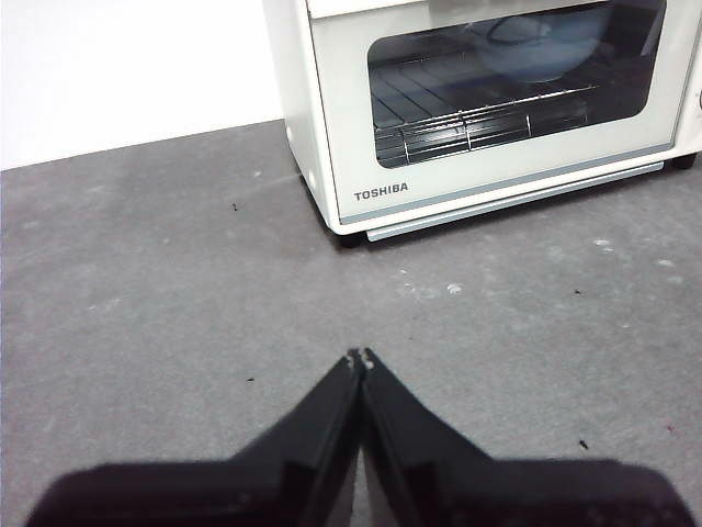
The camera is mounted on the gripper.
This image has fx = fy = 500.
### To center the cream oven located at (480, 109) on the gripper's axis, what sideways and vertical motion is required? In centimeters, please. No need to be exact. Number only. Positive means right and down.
9, -5

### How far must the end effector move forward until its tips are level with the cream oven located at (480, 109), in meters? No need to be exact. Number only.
0.27

